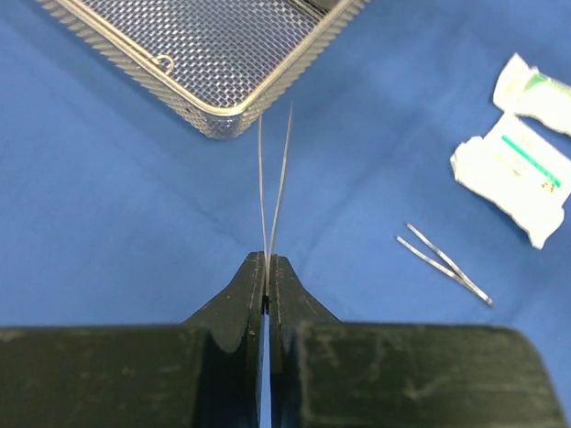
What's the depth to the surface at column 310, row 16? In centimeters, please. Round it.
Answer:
about 39cm
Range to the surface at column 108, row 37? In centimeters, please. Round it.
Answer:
about 29cm
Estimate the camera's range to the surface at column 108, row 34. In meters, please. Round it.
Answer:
about 0.29m
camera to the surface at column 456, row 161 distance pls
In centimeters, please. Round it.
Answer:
about 37cm
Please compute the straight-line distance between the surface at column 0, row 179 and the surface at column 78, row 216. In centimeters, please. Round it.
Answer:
about 7cm
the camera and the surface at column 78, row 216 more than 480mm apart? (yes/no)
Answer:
no
